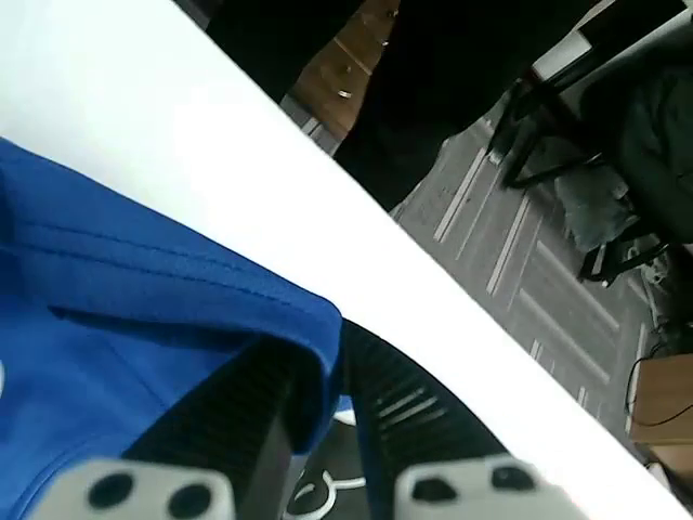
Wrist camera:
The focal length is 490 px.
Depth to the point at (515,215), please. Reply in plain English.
Maybe 1.67 m.
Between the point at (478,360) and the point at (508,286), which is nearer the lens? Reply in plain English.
The point at (478,360), I think.
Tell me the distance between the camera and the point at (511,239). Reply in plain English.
1.61 m, roughly.
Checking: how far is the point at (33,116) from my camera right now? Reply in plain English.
Depth: 0.25 m.
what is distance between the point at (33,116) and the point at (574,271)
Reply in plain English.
Somewhere around 1.77 m.
